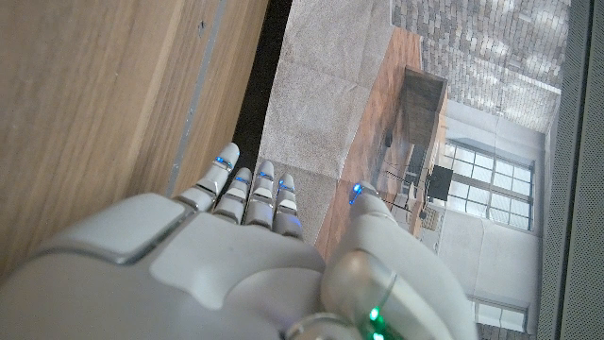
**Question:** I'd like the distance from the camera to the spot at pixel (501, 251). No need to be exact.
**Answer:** 54 cm

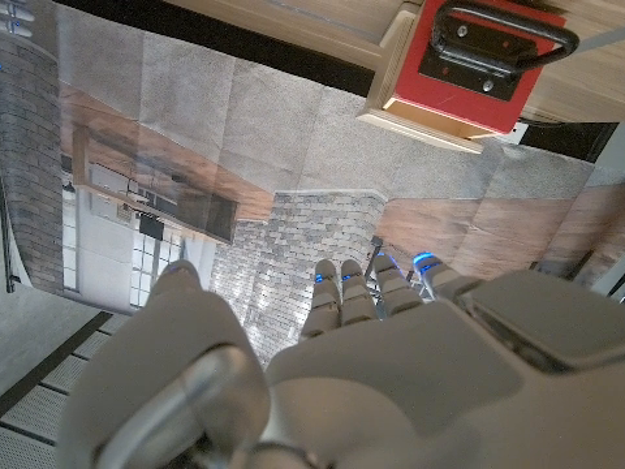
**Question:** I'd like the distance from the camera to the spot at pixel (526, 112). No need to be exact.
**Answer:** 64 cm

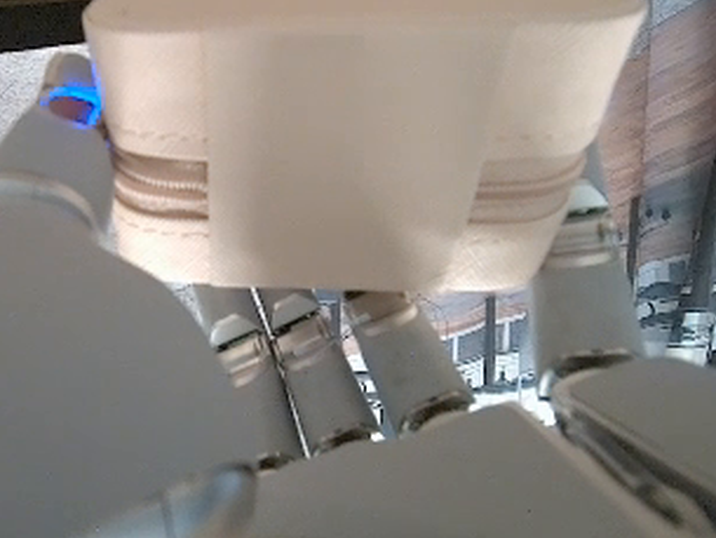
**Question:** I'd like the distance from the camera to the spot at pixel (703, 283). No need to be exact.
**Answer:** 74 cm

